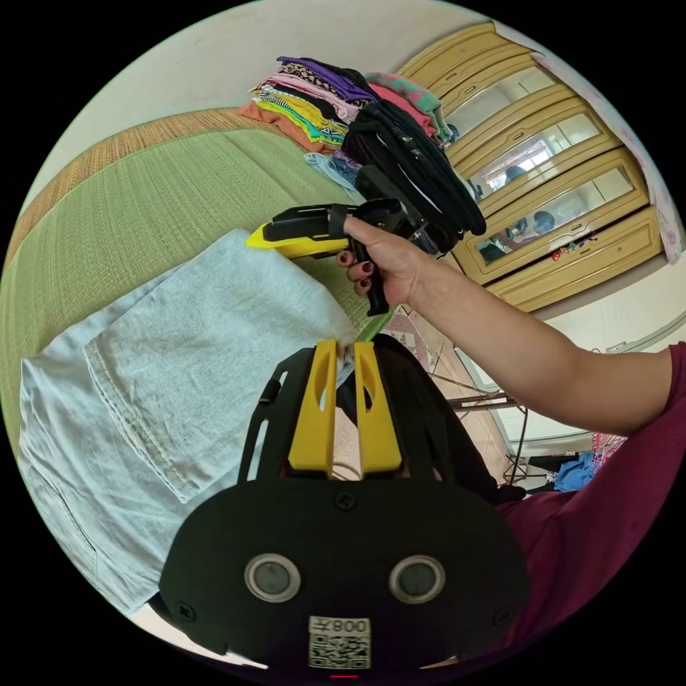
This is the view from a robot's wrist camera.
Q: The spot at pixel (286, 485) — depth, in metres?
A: I'd say 0.051 m.
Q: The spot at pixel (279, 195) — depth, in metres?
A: I'd say 0.483 m.
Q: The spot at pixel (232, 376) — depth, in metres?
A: I'd say 0.297 m.
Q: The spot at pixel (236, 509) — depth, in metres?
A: I'd say 0.042 m.
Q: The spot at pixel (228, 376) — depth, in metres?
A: I'd say 0.294 m.
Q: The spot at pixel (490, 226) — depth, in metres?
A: I'd say 1.283 m.
